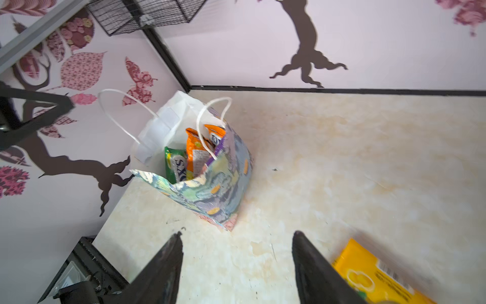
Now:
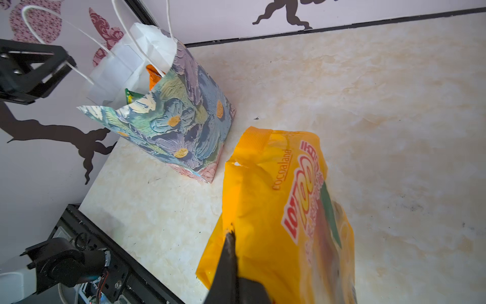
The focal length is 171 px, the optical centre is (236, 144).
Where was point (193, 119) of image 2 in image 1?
[229, 183]
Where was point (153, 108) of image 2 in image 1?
[203, 183]
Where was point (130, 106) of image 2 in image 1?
[185, 182]
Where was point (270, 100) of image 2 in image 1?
[288, 153]
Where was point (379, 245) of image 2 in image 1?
out of view
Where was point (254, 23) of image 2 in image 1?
[270, 77]
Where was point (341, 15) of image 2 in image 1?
[350, 81]
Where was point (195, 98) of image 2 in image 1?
[233, 167]
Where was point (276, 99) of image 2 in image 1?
[293, 153]
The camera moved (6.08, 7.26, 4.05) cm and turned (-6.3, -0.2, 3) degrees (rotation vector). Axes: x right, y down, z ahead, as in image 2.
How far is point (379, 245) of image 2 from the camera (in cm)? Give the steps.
Match in image 1: out of view, so can't triangulate
Depth ≈ 26.7 cm
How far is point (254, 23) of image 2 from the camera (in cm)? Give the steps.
Match in image 1: (270, 77)
Lens distortion: small, but non-square pixels can throw off triangulation
Depth ≈ 59.3 cm
